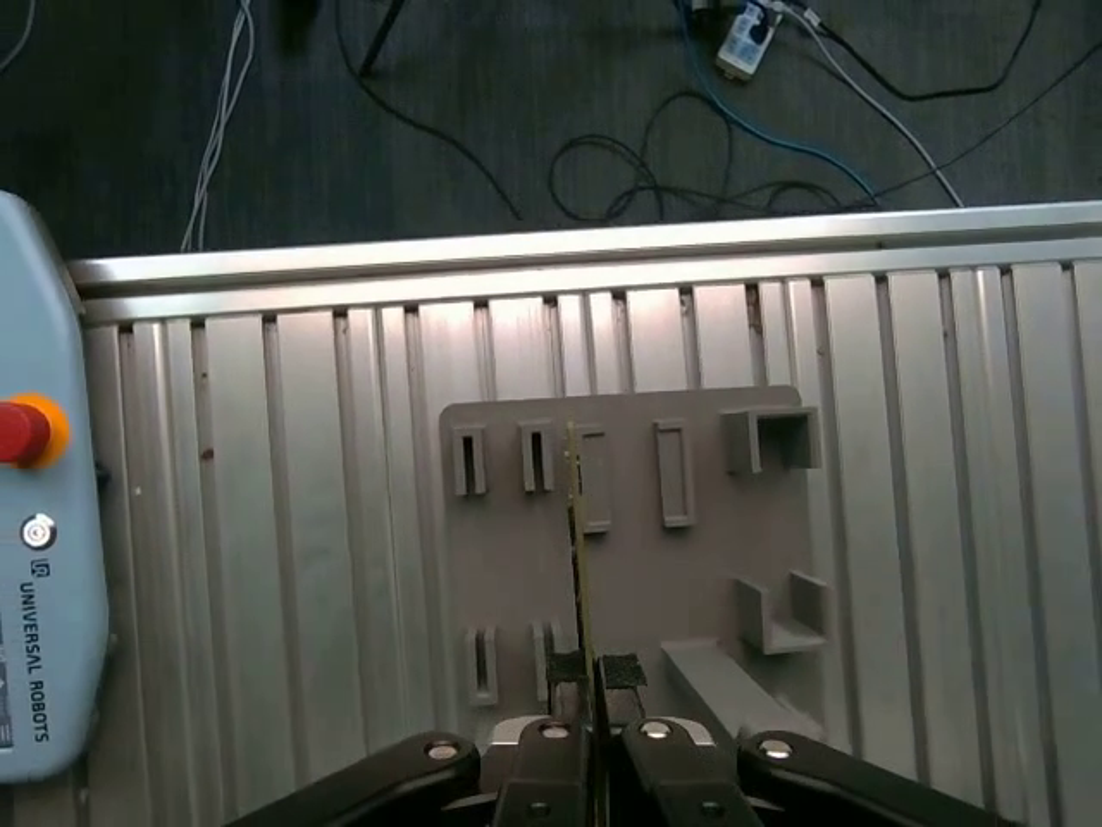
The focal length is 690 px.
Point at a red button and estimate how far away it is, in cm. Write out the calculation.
Position in the image: (24, 426)
Edges: (25, 405), (25, 464)
Size in the image = 464 − 405 = 59 px
Actual size ≈ 2.9 cm
Depth = focal length × actual size ÷ size in the image = 690 × 2.9 ÷ 59 = 33.9 cm
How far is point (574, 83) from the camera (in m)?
1.252
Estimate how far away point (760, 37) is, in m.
1.249
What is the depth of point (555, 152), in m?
1.245
